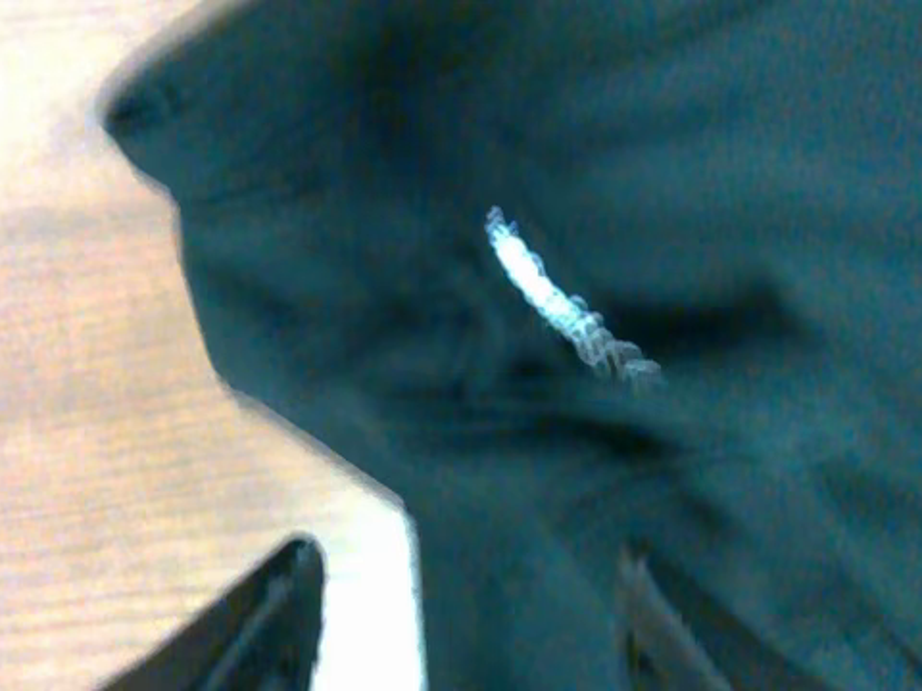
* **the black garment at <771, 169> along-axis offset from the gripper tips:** 15.8cm
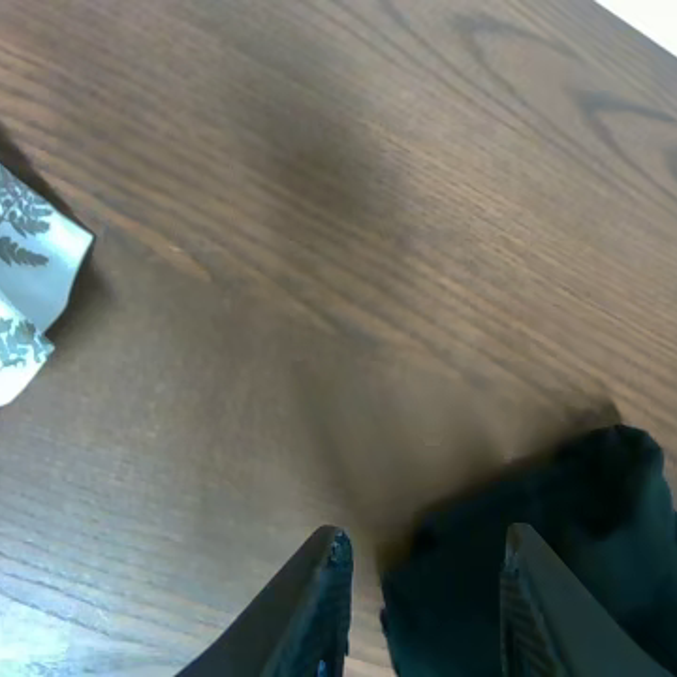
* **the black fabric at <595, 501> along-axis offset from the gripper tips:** 21.2cm
